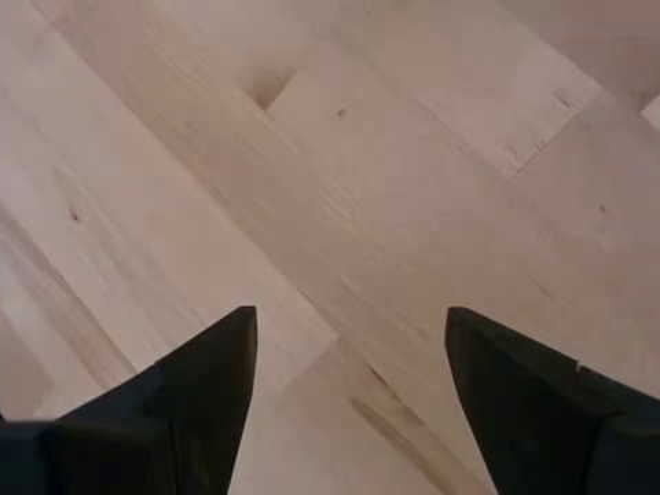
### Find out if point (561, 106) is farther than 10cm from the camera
yes

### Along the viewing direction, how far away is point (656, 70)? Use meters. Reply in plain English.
Point (656, 70) has a depth from the camera of 0.165m.

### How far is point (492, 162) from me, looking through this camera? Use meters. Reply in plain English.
The estimated depth of point (492, 162) from the camera is 0.181m.

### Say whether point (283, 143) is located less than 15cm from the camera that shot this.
no

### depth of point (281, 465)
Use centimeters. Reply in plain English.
Along the camera's viewing axis, point (281, 465) is 20.7cm out.

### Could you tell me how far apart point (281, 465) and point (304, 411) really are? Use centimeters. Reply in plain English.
As the crow flies, point (281, 465) to point (304, 411) is 2.9cm.

